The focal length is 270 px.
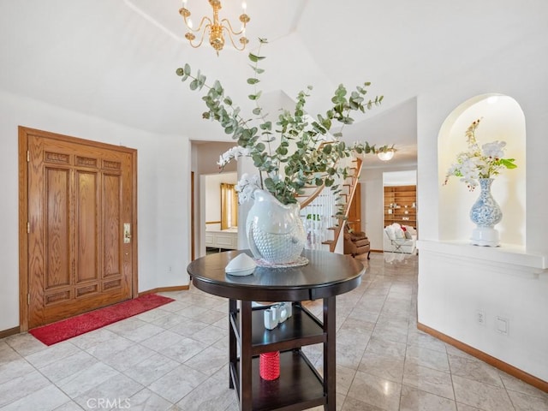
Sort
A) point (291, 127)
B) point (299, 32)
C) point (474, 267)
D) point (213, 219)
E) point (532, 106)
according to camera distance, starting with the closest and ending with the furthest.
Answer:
1. point (291, 127)
2. point (532, 106)
3. point (474, 267)
4. point (299, 32)
5. point (213, 219)

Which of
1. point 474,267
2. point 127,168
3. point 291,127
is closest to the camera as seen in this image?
point 291,127

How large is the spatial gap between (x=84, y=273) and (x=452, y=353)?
12.7 feet

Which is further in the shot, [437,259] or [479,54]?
[437,259]

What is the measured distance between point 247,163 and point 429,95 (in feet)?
9.56

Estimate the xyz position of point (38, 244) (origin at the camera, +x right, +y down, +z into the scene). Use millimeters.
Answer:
(-2459, 406, 2811)

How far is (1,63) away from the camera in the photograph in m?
2.37

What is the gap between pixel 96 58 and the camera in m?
2.70

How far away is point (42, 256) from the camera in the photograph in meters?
2.84

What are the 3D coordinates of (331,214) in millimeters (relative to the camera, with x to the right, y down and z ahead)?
(936, 146, 4363)

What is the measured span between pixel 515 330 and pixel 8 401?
3476mm

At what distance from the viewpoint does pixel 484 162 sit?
7.27 feet

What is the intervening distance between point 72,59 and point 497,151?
3.85 metres

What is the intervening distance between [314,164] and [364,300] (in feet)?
9.21

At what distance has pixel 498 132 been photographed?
2346mm

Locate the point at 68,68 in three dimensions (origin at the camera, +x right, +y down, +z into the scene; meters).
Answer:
(-2.03, -1.35, 2.67)

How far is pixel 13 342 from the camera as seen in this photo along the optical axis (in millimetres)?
2465

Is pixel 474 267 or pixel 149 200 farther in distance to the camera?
pixel 149 200

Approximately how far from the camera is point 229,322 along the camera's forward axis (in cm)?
171

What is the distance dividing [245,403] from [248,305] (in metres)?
0.45

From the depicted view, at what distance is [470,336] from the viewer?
225 centimetres

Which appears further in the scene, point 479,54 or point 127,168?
point 127,168

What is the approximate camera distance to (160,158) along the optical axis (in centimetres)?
400
